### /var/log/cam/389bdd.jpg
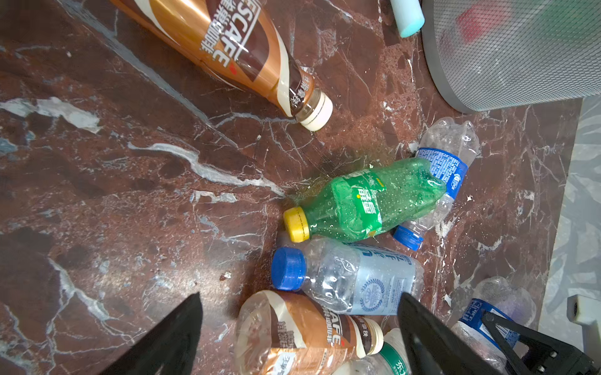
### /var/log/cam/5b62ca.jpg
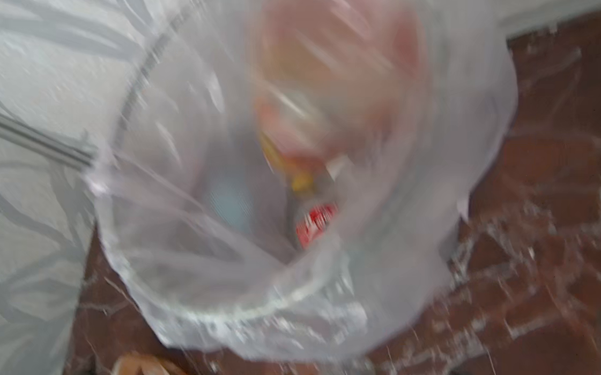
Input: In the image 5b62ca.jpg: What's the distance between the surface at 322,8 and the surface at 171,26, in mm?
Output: around 134 mm
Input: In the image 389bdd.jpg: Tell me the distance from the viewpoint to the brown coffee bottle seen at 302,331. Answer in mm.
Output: around 157 mm
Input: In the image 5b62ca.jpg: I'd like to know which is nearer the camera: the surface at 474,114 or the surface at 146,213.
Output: the surface at 474,114
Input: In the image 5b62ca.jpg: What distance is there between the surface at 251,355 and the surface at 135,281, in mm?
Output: around 85 mm
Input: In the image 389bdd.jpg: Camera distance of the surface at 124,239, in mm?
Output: around 156 mm
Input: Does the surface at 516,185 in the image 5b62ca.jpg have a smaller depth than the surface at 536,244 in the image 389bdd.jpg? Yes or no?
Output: yes
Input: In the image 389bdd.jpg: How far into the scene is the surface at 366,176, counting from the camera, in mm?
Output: around 195 mm
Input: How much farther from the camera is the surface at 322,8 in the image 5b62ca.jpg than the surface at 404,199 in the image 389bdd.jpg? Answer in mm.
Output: 89 mm
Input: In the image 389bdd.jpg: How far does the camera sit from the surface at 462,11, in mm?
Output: around 239 mm
